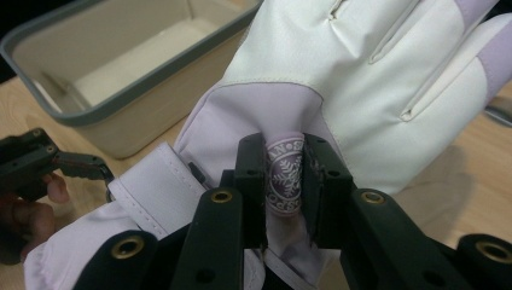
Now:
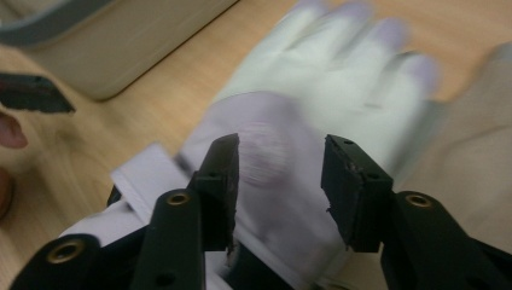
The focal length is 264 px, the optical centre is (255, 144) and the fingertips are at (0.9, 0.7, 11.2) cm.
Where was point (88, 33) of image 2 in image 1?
[123, 114]
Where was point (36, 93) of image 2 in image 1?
[92, 168]
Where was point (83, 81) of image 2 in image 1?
[112, 147]
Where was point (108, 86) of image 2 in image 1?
[128, 149]
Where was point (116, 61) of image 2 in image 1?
[138, 130]
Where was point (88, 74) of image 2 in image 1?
[117, 141]
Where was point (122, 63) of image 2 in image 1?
[142, 132]
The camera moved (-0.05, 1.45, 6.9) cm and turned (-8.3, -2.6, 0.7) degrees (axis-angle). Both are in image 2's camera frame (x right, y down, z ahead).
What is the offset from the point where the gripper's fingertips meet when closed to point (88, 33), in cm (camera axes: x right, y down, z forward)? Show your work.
Match in image 1: (123, 114)
Lens distortion: small
Without the rotation = (123, 114) rotated by (8.3, 2.6, -0.7) degrees = (134, 77)
Parallax in x = 134 - 88 = 46 px
Pixels from centre = 134 - 255 = -121 px
Depth = (focal length · move right - pixels from centre · move ahead) / parallax = (264 · (-0.05) - (-121) · 6.9) / 46 = (-13.2 - (-834.9)) / 46 = 821.7 / 46 = 17.9 cm
Right of the camera ≈ -11.5 cm
Down from the camera ≈ -7.7 cm
Offset = (right, down, depth) - fingertips = (-11.5, -7.7, 17.9) - (0.9, 0.7, 11.2) = (-12.4, -8.4, 6.7) cm
Between the fingers? no
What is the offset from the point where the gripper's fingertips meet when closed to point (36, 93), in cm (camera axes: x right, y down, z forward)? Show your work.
Match in image 1: (92, 168)
Lens distortion: small
Without the rotation = (92, 168) rotated by (8.3, 2.6, -0.7) degrees = (109, 131)
Parallax in x = 109 - 36 = 73 px
Pixels from centre = 109 - 255 = -146 px
Depth = (focal length · move right - pixels from centre · move ahead) / parallax = (264 · (-0.05) - (-146) · 6.9) / 73 = (-13.2 - (-1007.4)) / 73 = 994.2 / 73 = 13.6 cm
Right of the camera = (x - centre x) · depth / focal length = (36 - 255) · 13.6 / 264 = -11.3 cm
Down from the camera = (y - centre y) · depth / focal length = (93 - 144) · 13.6 / 264 = -2.6 cm
Offset = (right, down, depth) - fingertips = (-11.3, -2.6, 13.6) - (0.9, 0.7, 11.2) = (-12.2, -3.3, 2.4) cm
Between the fingers? no
